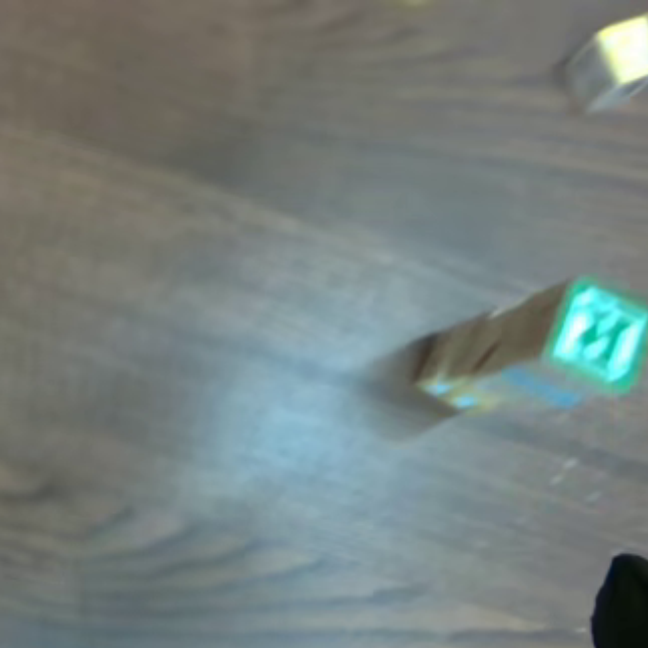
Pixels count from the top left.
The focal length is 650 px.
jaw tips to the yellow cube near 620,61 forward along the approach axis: 29.2 cm.
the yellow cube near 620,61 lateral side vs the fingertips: Right.
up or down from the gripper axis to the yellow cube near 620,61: Up.
